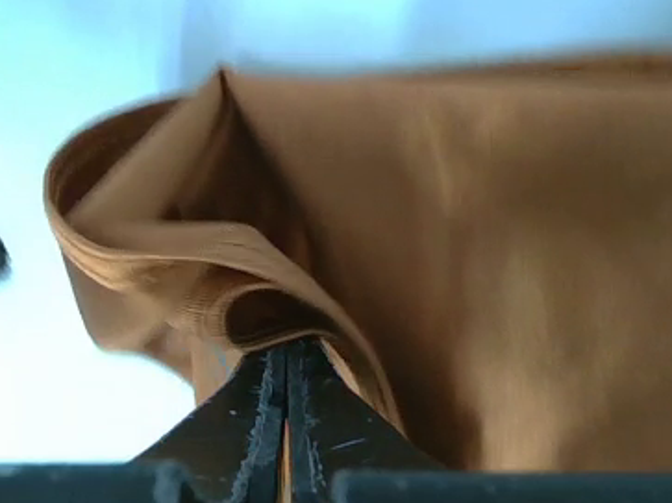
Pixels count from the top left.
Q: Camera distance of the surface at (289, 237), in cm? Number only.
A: 18.3
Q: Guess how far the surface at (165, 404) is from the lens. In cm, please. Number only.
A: 25.0
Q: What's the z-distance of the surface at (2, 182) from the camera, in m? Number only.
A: 0.276
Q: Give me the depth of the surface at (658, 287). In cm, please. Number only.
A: 13.4
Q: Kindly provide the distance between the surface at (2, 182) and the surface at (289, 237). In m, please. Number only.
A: 0.154
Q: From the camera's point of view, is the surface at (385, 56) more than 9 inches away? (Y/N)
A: N
